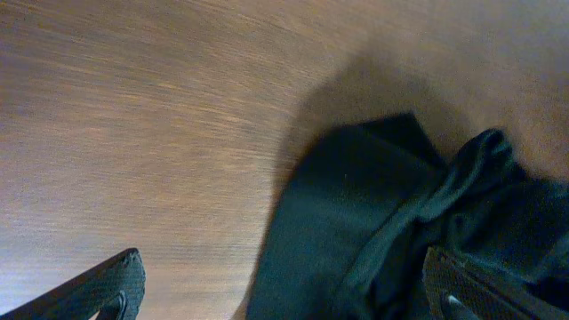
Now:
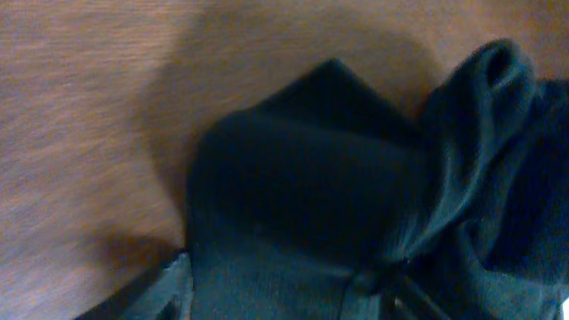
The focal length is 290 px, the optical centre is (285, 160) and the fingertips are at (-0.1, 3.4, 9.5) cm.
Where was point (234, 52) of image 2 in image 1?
[360, 88]
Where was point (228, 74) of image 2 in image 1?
[353, 99]
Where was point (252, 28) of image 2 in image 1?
[373, 78]
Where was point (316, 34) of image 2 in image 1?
[405, 91]
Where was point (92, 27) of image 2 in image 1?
[299, 55]
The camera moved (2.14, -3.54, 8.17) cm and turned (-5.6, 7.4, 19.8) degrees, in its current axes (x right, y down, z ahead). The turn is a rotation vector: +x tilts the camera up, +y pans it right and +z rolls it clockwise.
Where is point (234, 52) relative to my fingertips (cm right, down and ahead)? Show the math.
Same point in image 1: (360, 88)
Lens distortion: small
Without the rotation = (360, 88) rotated by (5.6, -7.4, -19.8) degrees = (290, 44)
Parallax in x = 290 − 234 = 56 px
Pixels from centre = 290 − 285 = 5 px
Depth = (focal length × move right − pixels from centre × move ahead) ÷ parallax = (290 × 2.14 − 5 × 8.17) ÷ 56 = (620.6 − 40.85) ÷ 56 = 579.75 ÷ 56 = 10.4 cm
Right of the camera = (x − centre x) × depth ÷ focal length = (234 − 285) × 10.4 ÷ 290 = -1.8 cm
Down from the camera = (y − centre y) × depth ÷ focal length = (52 − 160) × 10.4 ÷ 290 = -3.9 cm
Offset = (right, down, depth) − fingertips = (-1.8, -3.9, 10.4) − (-0.1, 3.4, 9.5) = (-1.7, -7.3, 0.9) cm
Between the fingers? no
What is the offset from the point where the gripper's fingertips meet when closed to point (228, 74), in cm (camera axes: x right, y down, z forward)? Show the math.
Same point in image 1: (353, 99)
Lens distortion: small
Without the rotation = (353, 99) rotated by (5.6, -7.4, -19.8) degrees = (287, 57)
Parallax in x = 287 − 228 = 59 px
Pixels from centre = 287 − 285 = 2 px
Depth = (focal length × move right − pixels from centre × move ahead) ÷ parallax = (290 × 2.14 − 2 × 8.17) ÷ 59 = (620.6 − 16.34) ÷ 59 = 604.26 ÷ 59 = 10.2 cm
Right of the camera = (x − centre x) × depth ÷ focal length = (228 − 285) × 10.2 ÷ 290 = -2.0 cm
Down from the camera = (y − centre y) × depth ÷ focal length = (74 − 160) × 10.2 ÷ 290 = -3.0 cm
Offset = (right, down, depth) − fingertips = (-2.0, -3.0, 10.2) − (-0.1, 3.4, 9.5) = (-1.9, -6.4, 0.7) cm
Between the fingers? no
